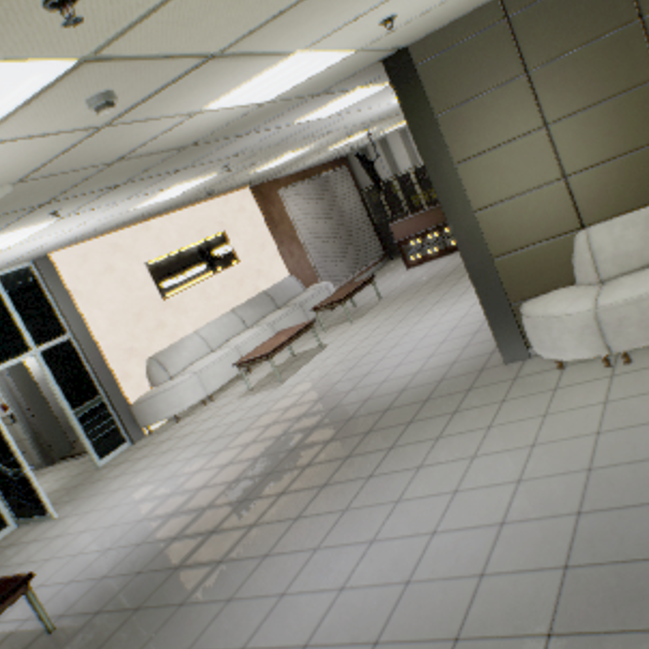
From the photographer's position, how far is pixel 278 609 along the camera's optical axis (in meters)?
4.55

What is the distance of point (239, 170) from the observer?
1121 cm

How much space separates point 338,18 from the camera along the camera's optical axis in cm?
439

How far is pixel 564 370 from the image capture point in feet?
20.4

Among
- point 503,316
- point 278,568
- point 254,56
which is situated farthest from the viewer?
point 503,316

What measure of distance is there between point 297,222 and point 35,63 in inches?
552

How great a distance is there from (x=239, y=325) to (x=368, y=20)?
31.5 ft

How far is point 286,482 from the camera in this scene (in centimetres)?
671

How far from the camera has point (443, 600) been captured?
12.5 ft

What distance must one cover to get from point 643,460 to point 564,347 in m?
1.88

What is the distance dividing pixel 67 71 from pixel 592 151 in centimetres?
451

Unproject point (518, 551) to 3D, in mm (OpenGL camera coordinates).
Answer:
(1155, -1331, -3924)

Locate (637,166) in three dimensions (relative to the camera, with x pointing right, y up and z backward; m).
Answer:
(2.79, 1.39, -5.90)

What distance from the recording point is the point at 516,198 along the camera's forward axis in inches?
255

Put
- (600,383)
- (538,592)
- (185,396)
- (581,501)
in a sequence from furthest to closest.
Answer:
(185,396) > (600,383) > (581,501) > (538,592)

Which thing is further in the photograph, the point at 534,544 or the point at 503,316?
the point at 503,316

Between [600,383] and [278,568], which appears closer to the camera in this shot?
[278,568]

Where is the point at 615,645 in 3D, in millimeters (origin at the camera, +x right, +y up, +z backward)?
(1306, -1432, -2937)

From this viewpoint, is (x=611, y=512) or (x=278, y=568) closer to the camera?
(x=611, y=512)

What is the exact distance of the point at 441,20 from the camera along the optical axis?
19.4 ft

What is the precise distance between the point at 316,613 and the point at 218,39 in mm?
3418

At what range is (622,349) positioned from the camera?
5.66 meters

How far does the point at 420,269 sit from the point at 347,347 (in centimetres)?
526
